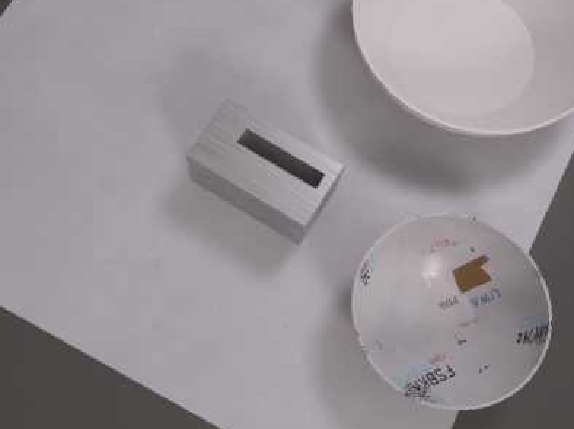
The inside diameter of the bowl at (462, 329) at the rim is 12.1 cm.
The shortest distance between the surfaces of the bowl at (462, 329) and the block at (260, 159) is 4.2 cm.
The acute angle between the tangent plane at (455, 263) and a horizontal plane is 38 deg.
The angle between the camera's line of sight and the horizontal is 72 deg.
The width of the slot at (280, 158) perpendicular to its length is 1.2 cm.
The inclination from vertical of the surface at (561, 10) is 41 deg.
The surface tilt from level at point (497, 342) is 40 deg.
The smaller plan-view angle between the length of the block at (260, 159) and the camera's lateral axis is 31 deg.
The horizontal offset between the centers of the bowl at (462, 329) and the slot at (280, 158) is 14.6 cm.
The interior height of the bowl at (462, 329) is 4.3 cm.
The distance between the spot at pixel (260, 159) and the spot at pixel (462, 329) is 18.1 cm.
